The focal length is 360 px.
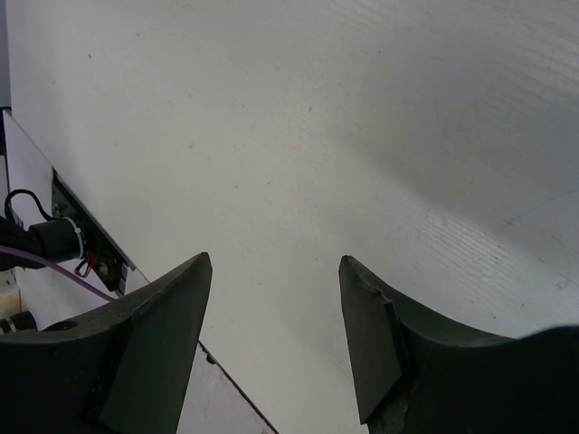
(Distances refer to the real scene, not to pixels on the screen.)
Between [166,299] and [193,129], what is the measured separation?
26.3 cm

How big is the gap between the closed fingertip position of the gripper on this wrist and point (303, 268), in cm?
13.8

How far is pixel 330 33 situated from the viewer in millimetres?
225

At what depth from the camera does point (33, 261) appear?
0.460m

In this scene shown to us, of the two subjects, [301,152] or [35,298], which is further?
[35,298]

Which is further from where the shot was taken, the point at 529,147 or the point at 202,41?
the point at 202,41

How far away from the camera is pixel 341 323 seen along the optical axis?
0.900 feet

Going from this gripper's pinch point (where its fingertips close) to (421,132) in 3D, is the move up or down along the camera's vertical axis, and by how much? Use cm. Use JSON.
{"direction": "up", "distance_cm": 6.9}

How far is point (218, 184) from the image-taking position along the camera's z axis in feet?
1.066

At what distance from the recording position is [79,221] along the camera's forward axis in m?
0.522

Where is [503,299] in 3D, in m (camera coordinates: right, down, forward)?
(0.121, 0.044, 0.199)

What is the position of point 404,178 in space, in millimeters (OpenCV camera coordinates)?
(71, -27, 218)

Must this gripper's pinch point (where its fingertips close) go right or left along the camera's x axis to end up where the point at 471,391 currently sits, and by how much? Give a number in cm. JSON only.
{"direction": "right", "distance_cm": 3.2}

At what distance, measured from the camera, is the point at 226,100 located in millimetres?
294

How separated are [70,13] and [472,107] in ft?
1.528

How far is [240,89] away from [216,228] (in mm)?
129

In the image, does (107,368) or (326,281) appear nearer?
(107,368)

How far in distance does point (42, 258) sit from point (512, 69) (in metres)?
0.546

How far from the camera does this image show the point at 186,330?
115mm

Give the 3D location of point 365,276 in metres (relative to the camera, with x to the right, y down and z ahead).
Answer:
(0.024, 0.017, 0.115)

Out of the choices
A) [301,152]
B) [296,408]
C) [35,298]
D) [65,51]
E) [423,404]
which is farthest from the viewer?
[35,298]

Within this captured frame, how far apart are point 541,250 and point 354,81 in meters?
0.144

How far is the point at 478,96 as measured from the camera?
184mm

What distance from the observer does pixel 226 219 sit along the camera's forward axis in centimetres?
32.8

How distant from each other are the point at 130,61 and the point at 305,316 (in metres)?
0.311

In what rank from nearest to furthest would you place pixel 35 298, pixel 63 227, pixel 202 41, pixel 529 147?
pixel 529 147
pixel 202 41
pixel 63 227
pixel 35 298

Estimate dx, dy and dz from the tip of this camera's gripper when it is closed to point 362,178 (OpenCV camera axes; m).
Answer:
(0.054, -0.046, 0.086)
